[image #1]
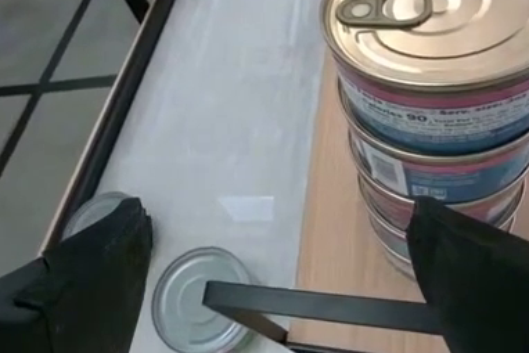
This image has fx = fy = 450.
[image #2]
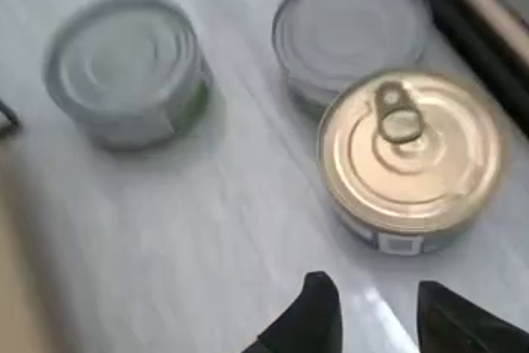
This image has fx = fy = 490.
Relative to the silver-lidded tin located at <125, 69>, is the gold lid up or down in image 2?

down

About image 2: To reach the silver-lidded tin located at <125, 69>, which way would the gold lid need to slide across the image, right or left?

left

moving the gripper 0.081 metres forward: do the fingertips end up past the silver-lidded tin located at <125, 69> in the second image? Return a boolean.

false

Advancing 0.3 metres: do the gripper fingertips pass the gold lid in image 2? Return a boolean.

true

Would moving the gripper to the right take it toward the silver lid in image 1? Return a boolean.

false

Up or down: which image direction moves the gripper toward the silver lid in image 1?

down

